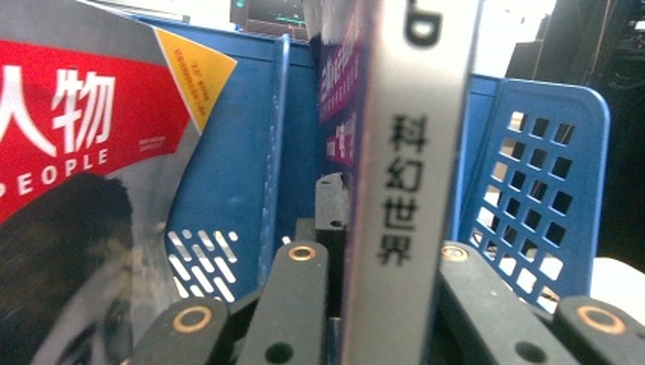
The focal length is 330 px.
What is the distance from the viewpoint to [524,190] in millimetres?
214

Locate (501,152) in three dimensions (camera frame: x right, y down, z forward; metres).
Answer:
(0.128, -0.021, 0.236)

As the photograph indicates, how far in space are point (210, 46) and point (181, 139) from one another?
0.190ft

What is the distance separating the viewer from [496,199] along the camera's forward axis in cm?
24.4

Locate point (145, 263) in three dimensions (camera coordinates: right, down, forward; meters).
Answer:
(-0.106, 0.048, 0.195)

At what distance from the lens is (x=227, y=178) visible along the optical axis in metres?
0.23

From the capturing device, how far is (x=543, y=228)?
0.646 ft

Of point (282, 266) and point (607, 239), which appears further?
point (607, 239)

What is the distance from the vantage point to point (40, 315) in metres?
0.11

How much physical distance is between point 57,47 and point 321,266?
10.3 cm

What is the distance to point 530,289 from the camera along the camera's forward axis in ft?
0.68

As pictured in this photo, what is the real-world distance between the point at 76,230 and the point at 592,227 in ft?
0.78

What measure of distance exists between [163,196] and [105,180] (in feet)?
0.21

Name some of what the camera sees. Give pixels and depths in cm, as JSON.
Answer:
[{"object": "red magazine", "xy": [84, 152], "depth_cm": 12.2}]

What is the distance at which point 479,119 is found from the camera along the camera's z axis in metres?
0.25

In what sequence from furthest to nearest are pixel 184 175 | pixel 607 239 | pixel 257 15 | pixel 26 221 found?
1. pixel 257 15
2. pixel 607 239
3. pixel 184 175
4. pixel 26 221

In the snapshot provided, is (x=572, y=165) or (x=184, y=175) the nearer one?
(x=572, y=165)

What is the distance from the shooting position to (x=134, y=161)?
0.16m
